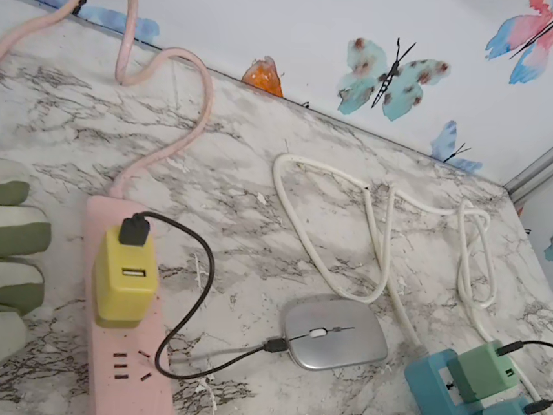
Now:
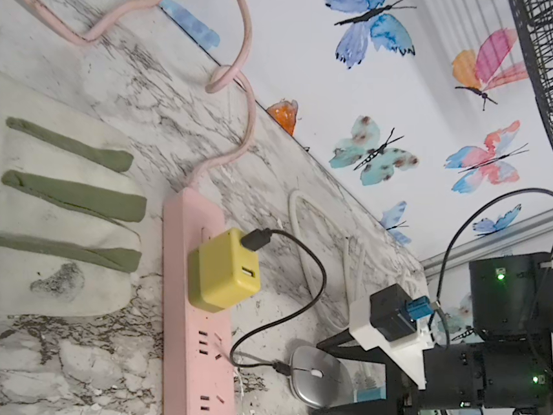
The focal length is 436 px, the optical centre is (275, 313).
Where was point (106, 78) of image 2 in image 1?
[1, 112]
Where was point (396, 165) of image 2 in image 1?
[422, 82]
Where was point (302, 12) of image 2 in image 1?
out of view
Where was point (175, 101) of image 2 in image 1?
[97, 109]
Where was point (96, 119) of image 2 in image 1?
out of view
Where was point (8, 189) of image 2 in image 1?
out of view
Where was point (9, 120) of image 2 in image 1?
out of view
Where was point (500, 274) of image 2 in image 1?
moved
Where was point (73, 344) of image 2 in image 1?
out of view
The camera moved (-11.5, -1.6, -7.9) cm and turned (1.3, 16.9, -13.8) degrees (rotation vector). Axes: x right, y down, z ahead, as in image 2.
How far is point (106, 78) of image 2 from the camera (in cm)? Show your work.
In image 1: (1, 112)
Lens distortion: small, but non-square pixels can throw off triangulation
Depth ≈ 33.1 cm
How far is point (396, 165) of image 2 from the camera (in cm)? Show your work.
In image 1: (422, 82)
Lens distortion: small, but non-square pixels can throw off triangulation
Depth ≈ 69.2 cm
